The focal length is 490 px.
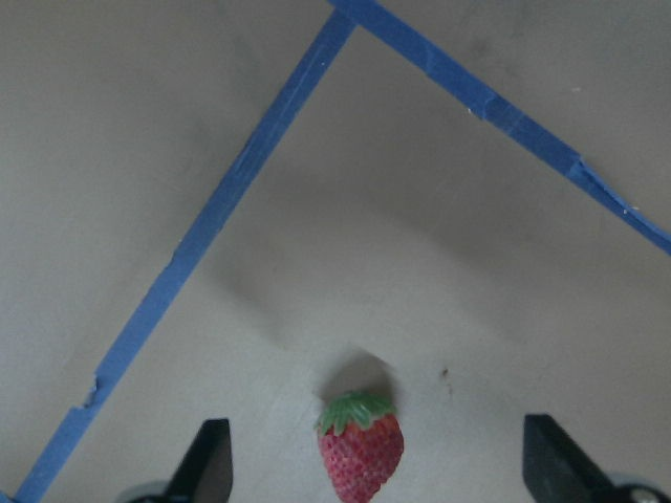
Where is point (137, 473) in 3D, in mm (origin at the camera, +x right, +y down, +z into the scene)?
(-82, 90, 199)

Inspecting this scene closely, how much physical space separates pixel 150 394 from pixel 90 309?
0.136 ft

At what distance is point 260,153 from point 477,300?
0.101 meters

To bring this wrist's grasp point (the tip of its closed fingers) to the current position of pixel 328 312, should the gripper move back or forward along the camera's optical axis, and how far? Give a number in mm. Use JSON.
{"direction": "forward", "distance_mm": 31}

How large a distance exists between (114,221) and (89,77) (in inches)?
2.16

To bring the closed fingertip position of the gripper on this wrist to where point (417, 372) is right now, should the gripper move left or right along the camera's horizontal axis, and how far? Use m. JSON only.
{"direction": "right", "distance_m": 0.020}

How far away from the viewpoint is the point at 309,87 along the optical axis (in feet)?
0.597

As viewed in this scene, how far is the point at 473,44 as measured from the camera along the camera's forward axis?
17.9 cm

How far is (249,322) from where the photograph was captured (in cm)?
19.2

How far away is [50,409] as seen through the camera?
19.7cm

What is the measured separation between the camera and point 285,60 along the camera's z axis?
181 mm

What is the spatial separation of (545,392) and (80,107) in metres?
0.212

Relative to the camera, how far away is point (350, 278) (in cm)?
18.9

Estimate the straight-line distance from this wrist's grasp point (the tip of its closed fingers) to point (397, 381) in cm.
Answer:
3.6

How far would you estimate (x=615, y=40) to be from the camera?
0.585 ft

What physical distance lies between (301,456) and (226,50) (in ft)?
0.529

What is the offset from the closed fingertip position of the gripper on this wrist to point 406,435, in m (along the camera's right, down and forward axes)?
(0.016, 0.016, 0.036)

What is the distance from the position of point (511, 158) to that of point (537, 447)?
103 mm

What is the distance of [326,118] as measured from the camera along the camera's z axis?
0.183m

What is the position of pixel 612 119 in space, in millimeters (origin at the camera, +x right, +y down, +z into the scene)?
(103, -50, 181)

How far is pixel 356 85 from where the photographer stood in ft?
0.596

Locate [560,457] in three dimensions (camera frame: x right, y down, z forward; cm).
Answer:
(5.6, 5.1, 12.1)
